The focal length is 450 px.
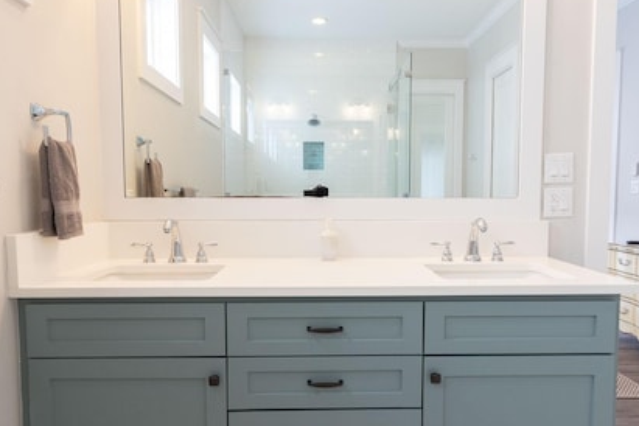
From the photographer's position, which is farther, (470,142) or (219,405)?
(470,142)

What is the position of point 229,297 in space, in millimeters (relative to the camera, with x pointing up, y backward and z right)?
(-234, -1249, -247)

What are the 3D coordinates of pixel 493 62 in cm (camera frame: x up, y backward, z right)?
(60, -173, 69)

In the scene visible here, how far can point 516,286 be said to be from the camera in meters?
1.23

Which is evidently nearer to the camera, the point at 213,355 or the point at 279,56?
the point at 213,355

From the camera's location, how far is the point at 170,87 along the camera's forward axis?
1784 millimetres

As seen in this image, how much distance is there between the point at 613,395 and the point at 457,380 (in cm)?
45

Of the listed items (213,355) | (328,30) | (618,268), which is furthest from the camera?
(618,268)

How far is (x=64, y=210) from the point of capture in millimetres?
1363

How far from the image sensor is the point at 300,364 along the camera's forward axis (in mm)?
1253

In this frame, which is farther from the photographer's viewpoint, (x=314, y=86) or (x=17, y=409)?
(x=314, y=86)

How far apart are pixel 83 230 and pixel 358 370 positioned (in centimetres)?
98

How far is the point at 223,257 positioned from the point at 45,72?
0.84 m

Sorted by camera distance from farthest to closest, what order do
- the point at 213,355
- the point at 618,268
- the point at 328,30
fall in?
the point at 618,268
the point at 328,30
the point at 213,355

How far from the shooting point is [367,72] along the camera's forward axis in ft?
5.79

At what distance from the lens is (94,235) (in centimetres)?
164

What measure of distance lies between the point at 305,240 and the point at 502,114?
0.94 meters

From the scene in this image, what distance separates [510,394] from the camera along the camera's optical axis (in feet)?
4.10

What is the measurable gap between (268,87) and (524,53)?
39.9 inches

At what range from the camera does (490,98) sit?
68.9 inches

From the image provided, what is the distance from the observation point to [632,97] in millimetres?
3707

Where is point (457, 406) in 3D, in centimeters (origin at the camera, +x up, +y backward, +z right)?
(-55, -125, 40)

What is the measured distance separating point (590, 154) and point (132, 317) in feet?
5.64
